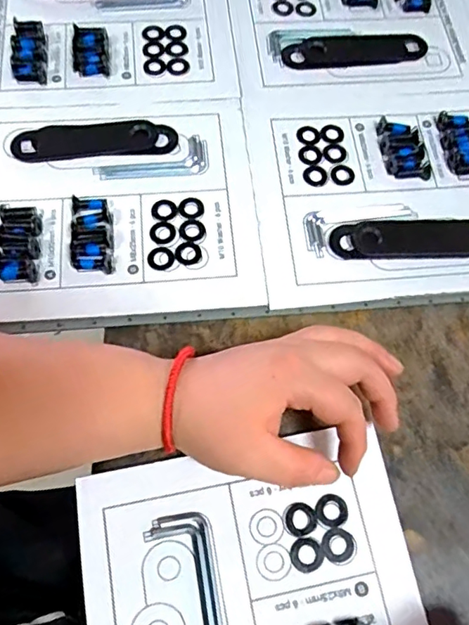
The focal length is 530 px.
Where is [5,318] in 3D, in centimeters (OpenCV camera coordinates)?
(-15.6, 0.4, 36.3)

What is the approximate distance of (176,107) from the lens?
1.476ft

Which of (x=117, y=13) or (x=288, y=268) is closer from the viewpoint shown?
(x=288, y=268)

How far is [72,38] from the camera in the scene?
476 mm

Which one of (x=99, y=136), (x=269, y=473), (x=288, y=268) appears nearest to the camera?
(x=269, y=473)

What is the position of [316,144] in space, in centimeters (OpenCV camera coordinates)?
(6.7, -13.7, 43.9)

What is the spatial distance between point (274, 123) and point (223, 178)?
7.2 cm

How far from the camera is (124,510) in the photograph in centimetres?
31.6

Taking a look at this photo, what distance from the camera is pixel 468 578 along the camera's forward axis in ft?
1.03

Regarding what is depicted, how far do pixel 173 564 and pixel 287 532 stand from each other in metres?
0.07

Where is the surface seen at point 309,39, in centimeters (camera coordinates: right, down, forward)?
(6.7, -24.4, 48.4)

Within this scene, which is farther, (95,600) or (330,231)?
(330,231)

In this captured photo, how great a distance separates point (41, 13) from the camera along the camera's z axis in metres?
0.48

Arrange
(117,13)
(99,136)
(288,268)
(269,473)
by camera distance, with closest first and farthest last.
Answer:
(269,473), (288,268), (99,136), (117,13)

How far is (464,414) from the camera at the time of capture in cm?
35.9

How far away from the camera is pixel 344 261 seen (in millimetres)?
396

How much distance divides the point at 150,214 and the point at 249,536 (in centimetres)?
23.8

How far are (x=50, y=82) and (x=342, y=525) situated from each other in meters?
0.41

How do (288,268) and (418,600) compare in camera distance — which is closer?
(418,600)

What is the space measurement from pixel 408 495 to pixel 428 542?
1.13 inches

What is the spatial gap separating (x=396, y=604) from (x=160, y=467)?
16.1 centimetres

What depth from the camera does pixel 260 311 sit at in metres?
0.38

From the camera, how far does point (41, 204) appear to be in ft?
1.32
